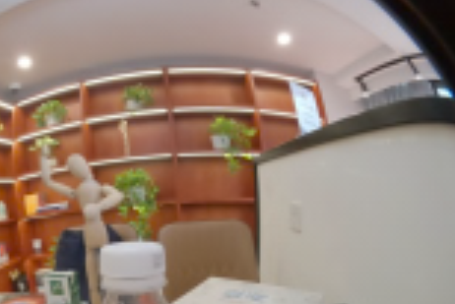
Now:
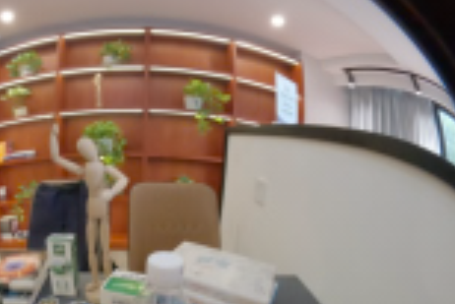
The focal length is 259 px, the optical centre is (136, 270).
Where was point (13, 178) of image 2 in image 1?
[47, 231]
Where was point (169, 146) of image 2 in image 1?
[202, 190]
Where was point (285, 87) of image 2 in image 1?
[301, 95]
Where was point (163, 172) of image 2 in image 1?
[199, 218]
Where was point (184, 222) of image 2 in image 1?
[218, 263]
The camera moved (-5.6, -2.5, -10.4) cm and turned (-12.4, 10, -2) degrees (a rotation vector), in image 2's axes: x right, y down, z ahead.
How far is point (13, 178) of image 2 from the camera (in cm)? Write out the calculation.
In image 1: (47, 231)
Lens distortion: too large to triangulate
Depth by eye ≈ 233.3 cm
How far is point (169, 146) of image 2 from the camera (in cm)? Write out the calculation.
In image 1: (202, 190)
Lens distortion: too large to triangulate
Depth by eye ≈ 216.5 cm
